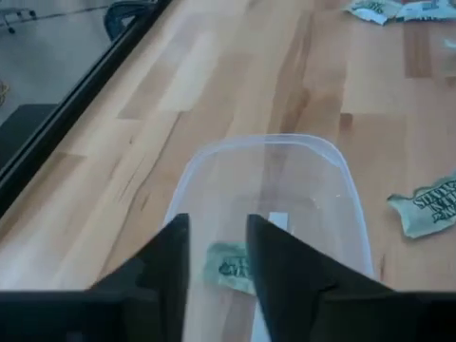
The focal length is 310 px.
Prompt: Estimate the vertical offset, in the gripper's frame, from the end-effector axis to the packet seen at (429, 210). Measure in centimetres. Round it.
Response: Down 2 cm

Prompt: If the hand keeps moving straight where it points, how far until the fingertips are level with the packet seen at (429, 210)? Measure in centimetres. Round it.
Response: About 6 cm

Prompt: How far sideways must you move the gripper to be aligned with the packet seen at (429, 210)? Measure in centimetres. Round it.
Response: Right 12 cm

